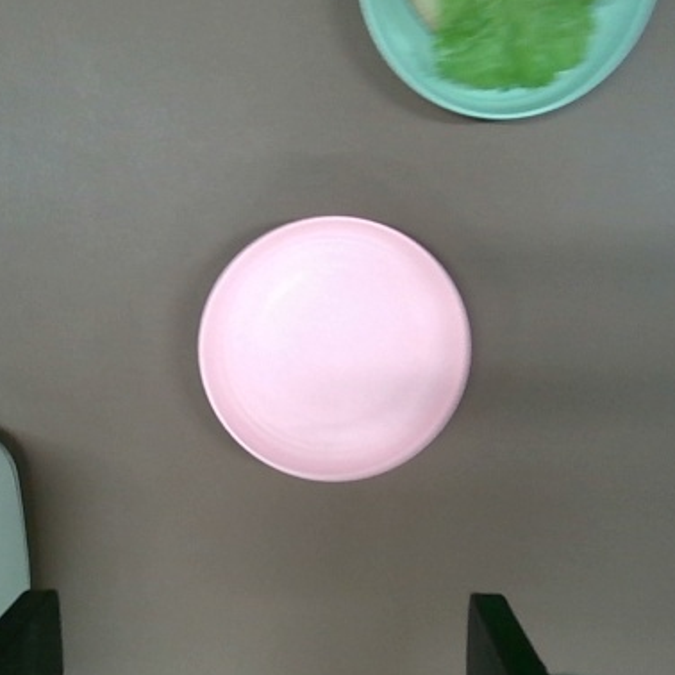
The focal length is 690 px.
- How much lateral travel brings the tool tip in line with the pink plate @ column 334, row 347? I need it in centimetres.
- Right 3.1 centimetres.
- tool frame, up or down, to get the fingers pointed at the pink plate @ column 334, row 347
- Up.
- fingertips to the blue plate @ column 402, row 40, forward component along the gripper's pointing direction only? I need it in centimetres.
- 33.4 centimetres.
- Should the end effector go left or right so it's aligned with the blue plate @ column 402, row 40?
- Right.
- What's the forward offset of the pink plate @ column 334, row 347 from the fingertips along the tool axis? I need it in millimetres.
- 376 millimetres.
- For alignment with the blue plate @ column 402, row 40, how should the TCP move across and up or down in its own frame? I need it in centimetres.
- Right 7.5 centimetres, then up 26.4 centimetres.
